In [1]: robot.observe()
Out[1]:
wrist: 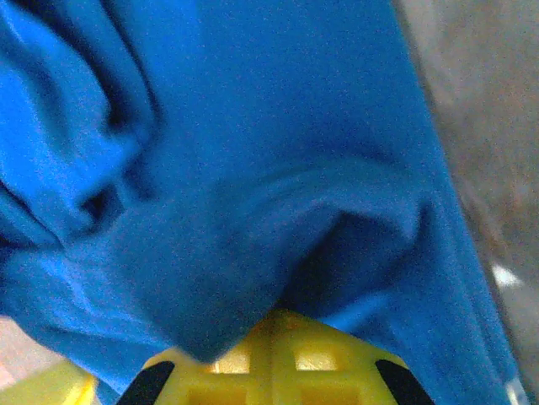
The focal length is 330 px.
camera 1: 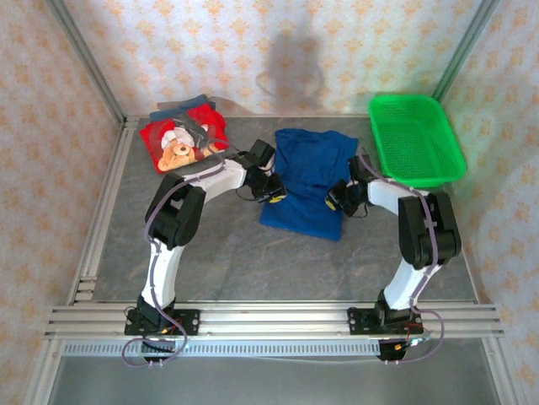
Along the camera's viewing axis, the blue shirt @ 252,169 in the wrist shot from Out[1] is eight centimetres out.
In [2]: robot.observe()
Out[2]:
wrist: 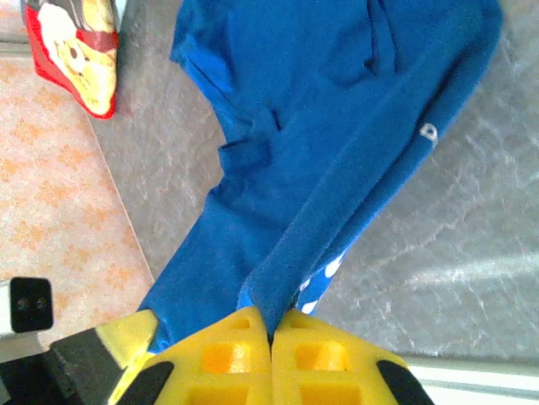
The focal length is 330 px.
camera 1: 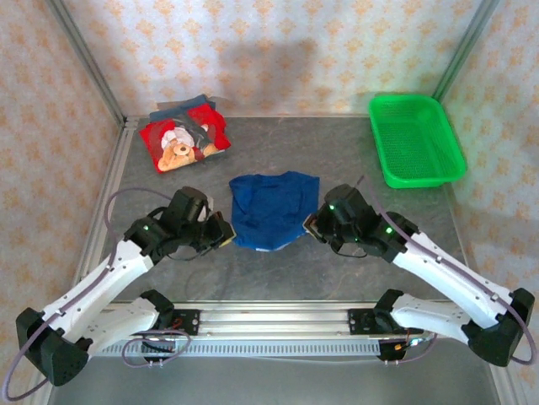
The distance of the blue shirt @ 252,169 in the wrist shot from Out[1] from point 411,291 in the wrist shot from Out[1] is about five centimetres.
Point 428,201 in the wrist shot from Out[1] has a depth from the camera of seven centimetres.
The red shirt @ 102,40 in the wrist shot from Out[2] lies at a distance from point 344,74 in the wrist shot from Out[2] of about thirty-seven centimetres.
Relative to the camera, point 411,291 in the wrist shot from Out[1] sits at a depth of eight centimetres.
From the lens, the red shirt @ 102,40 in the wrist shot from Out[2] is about forty-five centimetres away.
